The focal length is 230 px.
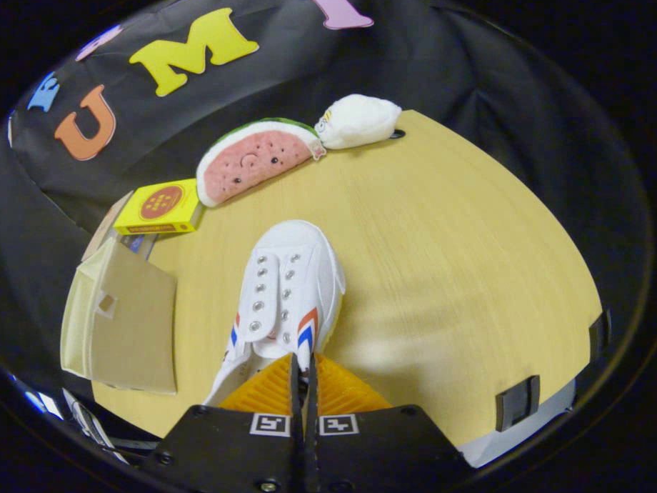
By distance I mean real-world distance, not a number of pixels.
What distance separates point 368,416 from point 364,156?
1.540 feet

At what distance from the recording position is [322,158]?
0.465 m

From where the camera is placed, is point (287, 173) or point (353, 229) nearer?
point (353, 229)

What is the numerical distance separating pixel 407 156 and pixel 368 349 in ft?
1.278

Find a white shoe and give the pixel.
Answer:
[286, 295]

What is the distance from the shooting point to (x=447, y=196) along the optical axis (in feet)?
1.047

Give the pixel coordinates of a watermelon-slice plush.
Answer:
(254,159)

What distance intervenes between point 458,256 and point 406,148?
0.976ft

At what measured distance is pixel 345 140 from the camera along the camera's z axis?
16.00 inches

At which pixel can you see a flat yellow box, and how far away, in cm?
[160,208], 43.6 cm

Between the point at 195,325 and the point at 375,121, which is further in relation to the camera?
the point at 375,121

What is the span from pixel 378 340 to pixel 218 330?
22.0 cm

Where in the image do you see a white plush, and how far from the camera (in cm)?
[358,120], 37.1 cm

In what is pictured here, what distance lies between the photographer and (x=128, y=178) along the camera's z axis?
0.563 m

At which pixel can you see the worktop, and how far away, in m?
(454, 263), 0.254 m

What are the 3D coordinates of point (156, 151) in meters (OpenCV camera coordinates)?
(-0.564, -0.379, 0.541)

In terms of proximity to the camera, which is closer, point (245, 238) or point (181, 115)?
point (245, 238)

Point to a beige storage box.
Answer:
(123, 327)

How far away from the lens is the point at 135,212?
1.395ft

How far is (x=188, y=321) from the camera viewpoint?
30.0 centimetres

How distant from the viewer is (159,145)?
530 mm

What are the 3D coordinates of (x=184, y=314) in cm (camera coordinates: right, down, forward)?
(-23.7, 12.9, 31.1)

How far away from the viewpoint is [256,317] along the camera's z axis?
14.6cm
